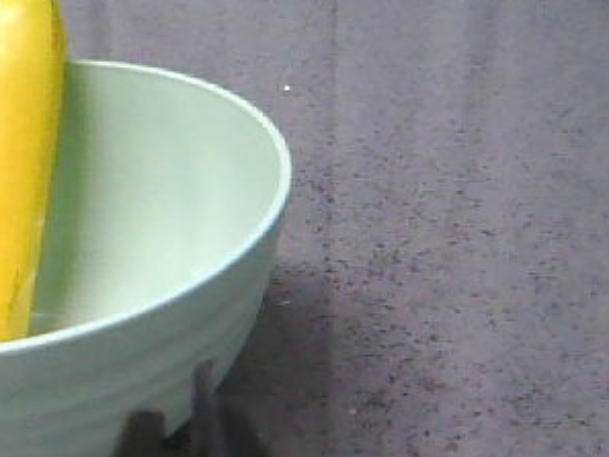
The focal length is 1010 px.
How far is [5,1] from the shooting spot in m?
0.371

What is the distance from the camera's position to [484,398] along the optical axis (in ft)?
1.230

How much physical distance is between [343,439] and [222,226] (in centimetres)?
8.7

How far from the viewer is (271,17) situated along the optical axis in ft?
2.433

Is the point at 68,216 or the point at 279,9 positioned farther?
the point at 279,9

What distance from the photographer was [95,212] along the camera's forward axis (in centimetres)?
40.7

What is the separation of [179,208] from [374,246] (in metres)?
0.109

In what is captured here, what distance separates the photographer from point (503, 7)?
0.757m

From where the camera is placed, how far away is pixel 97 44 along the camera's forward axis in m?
0.695

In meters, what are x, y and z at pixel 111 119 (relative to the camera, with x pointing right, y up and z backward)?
(-0.077, 0.044, -0.399)

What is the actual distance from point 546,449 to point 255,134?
5.65 inches

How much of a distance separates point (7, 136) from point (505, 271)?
0.220 metres

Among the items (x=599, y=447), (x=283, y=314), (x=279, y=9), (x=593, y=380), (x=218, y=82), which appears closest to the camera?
(x=599, y=447)

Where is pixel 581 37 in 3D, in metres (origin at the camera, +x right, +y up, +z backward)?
(0.181, 0.126, -0.700)

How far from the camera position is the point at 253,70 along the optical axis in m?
0.650

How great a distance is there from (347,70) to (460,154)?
0.132 metres

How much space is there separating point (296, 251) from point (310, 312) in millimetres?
48

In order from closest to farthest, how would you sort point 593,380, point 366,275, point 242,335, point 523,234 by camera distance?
point 242,335
point 593,380
point 366,275
point 523,234

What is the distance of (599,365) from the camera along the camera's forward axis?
395 millimetres

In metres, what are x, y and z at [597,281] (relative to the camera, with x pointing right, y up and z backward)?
(0.120, -0.022, -0.443)

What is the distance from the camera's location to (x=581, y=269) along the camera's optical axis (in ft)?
1.480

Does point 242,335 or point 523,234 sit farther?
point 523,234

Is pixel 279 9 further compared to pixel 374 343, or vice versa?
pixel 279 9
